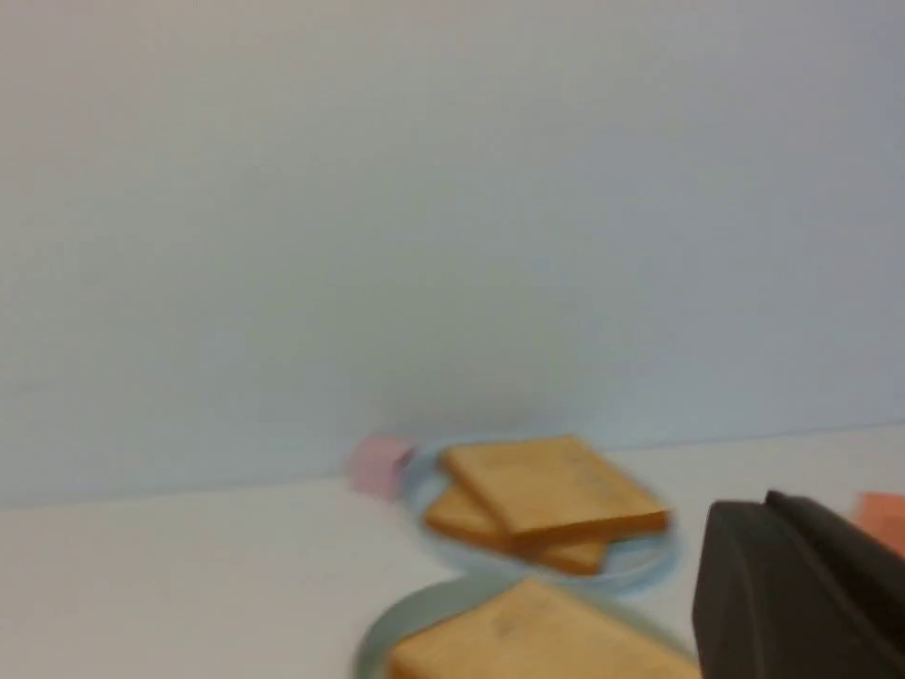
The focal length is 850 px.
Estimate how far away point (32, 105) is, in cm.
47.7
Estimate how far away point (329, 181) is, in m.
0.55
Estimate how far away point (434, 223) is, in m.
0.57
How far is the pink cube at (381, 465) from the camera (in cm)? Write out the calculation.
Real span ≈ 3.6 cm
Edges: (351, 456), (400, 471)
Span in the image = √((400 − 351)² + (471 − 456)²) = 51 px
Distance from the camera = focal length × real span ÷ span in the image = 850 × 3.6 ÷ 51 = 60.0 cm
